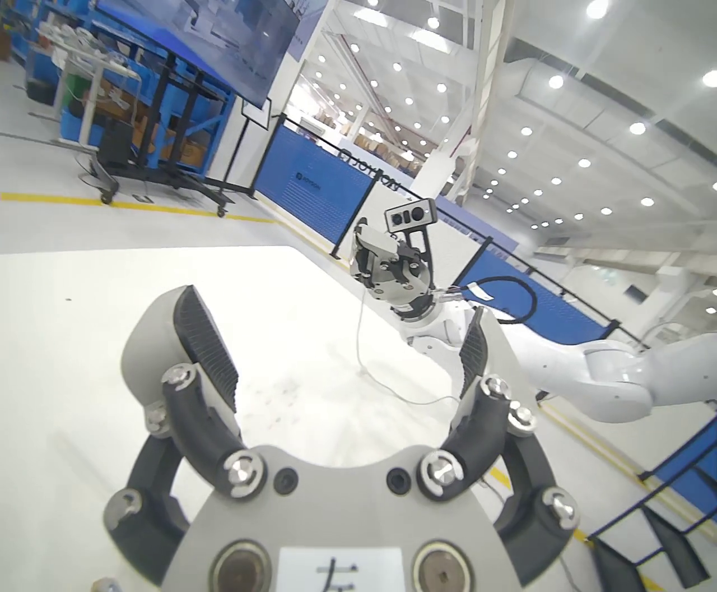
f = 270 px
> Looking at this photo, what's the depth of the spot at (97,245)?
1.34 meters
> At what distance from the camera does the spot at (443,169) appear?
4.98 meters
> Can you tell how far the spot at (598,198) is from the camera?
4.45 meters
